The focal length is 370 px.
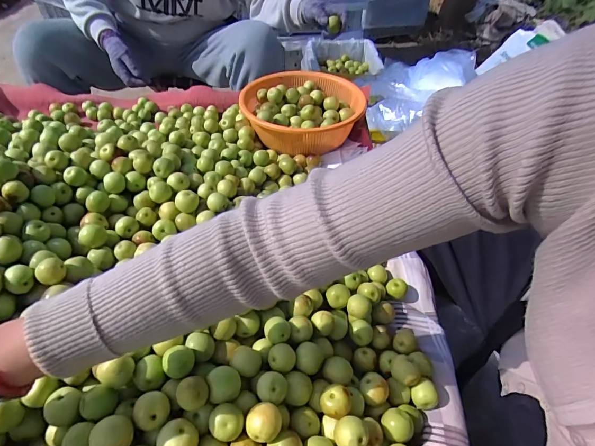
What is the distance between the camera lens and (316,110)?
790 mm

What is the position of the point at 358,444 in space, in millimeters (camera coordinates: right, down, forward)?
(57, 211, 351)

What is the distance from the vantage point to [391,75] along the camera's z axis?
1.144m

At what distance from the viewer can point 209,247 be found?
0.904 feet

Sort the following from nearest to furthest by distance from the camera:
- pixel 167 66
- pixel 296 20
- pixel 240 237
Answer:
pixel 240 237
pixel 296 20
pixel 167 66

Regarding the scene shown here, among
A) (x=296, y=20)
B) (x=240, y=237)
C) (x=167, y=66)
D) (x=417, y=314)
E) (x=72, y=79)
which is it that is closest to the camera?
(x=240, y=237)

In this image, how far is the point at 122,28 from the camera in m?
1.206

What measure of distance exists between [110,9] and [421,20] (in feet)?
5.714

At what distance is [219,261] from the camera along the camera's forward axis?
27.3 cm

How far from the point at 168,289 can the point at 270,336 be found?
18.3cm

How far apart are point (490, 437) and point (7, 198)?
0.880 m

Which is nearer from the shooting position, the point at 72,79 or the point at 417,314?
the point at 417,314

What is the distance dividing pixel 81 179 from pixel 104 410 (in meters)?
0.375

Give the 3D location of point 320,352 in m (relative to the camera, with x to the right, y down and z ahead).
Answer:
(0.027, 0.152, 0.433)

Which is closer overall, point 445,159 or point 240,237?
point 445,159

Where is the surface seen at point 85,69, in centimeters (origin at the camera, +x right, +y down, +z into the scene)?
(-64.1, -46.4, 109.2)

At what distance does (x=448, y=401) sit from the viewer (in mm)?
444

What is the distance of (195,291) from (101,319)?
0.069 meters

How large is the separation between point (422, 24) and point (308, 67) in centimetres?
114.1

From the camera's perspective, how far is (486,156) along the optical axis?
0.190 metres

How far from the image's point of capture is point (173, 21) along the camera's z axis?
1155 millimetres

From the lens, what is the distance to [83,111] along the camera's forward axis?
956 mm

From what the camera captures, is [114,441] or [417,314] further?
[417,314]
